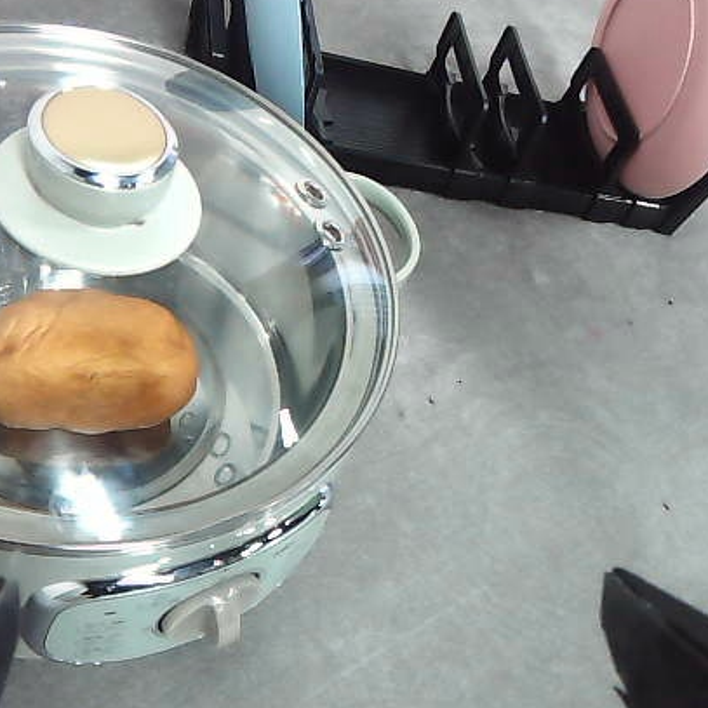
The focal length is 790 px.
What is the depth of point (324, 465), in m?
0.290
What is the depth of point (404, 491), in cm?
44.9
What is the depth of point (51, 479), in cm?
35.9
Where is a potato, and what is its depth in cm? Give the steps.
Pixel: (77, 360)
Edges: (81, 289), (81, 432)
Size in the image = 432 - 289 = 143 px
Physical size ≈ 6.0 cm
Depth = focal length × physical size / size in the image = 790 × 6.0 / 143 = 33.1 cm
